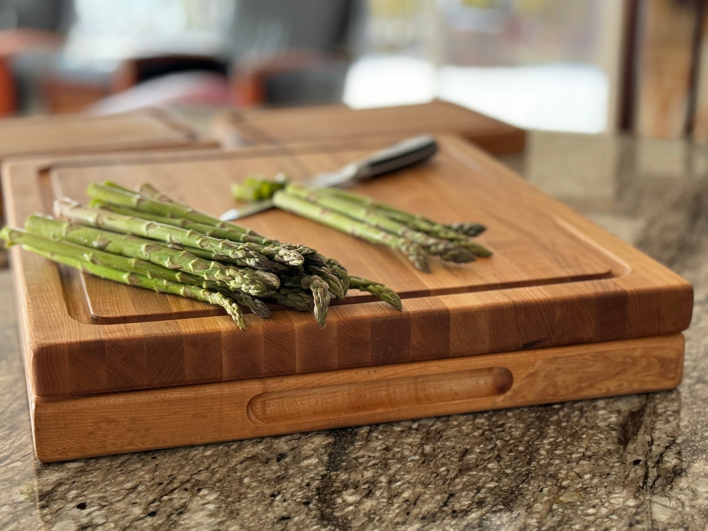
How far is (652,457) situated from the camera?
791 mm

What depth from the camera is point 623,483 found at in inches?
29.4

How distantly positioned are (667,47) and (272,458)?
7.44ft

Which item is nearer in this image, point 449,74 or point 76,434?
point 76,434

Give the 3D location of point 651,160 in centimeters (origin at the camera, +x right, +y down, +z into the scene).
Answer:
(68, -24, 194)

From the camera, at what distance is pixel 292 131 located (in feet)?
5.80

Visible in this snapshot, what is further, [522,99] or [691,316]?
[522,99]

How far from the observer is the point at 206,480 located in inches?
29.6

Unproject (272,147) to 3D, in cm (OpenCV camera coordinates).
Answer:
(-15, -21, 154)

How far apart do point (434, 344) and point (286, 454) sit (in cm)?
18

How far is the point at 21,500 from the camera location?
726mm

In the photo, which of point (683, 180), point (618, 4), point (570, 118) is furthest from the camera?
point (570, 118)

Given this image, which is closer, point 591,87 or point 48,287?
point 48,287

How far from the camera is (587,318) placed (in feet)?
2.85

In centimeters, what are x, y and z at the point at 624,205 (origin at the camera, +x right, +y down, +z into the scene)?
(52, -11, 162)

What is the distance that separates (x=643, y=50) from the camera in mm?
2783

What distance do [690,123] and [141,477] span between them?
2.21 meters

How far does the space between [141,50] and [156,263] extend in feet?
15.7

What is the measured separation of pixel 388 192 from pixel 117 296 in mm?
565

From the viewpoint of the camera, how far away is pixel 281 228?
1131 mm

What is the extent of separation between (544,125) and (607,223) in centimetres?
465

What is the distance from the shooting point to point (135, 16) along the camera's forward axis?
7.05 meters

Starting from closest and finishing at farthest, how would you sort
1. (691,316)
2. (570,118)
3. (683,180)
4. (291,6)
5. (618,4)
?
(691,316)
(683,180)
(618,4)
(291,6)
(570,118)
